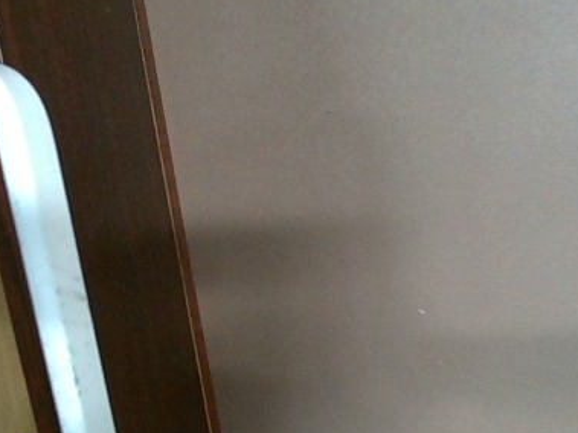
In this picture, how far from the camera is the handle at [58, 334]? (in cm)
The camera is separated from the handle at [58, 334] by 13.0 cm.
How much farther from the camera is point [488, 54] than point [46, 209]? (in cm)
Along the optical axis, point [488, 54] is offset behind point [46, 209] by 11.8 cm.
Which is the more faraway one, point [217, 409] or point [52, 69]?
Between point [217, 409] and point [52, 69], the more distant from the lens is point [217, 409].
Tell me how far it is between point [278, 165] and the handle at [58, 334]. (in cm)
The 3D distance between point [278, 165] and the handle at [58, 334] comes to 15.9 cm.
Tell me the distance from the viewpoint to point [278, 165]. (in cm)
The depth of point [278, 165] is 27.4 cm.
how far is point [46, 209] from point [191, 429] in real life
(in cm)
The Euclidean distance from point [191, 429] to point [46, 209] measures 17.0 cm.
